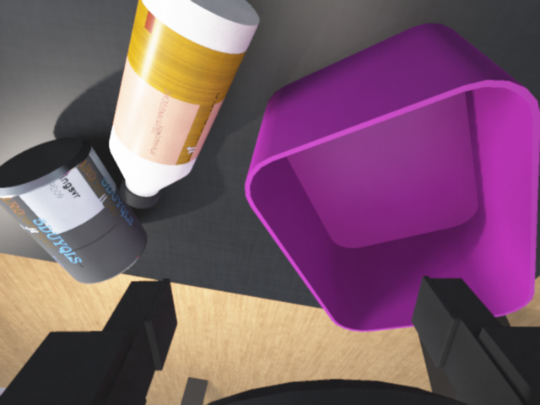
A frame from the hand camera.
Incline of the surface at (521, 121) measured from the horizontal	90°
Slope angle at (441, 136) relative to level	0°
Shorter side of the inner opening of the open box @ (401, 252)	12.7 centimeters
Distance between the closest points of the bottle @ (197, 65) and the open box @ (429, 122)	2.7 centimeters
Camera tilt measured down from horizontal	48°
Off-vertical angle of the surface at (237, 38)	36°
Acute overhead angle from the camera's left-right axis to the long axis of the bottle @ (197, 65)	61°
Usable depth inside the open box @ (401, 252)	8.5 centimeters
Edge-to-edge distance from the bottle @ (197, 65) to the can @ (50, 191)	1.1 centimeters
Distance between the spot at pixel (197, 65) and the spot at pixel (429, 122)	16.0 centimeters
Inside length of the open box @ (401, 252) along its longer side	17.4 centimeters
